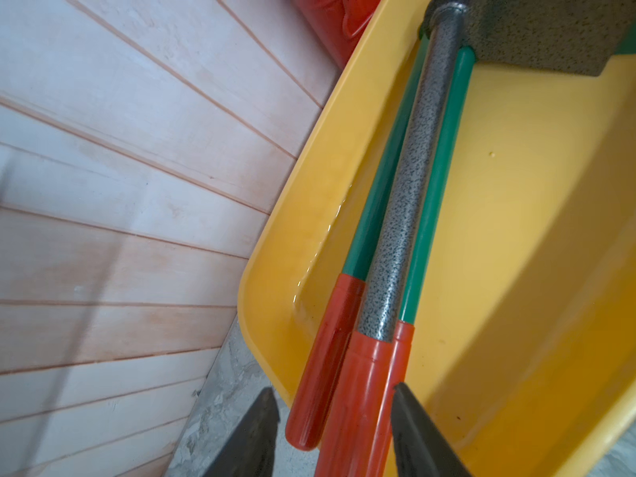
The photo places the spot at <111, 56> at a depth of 0.21 m.
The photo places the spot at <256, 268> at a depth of 0.26 m.
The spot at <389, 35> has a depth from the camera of 0.22 m.
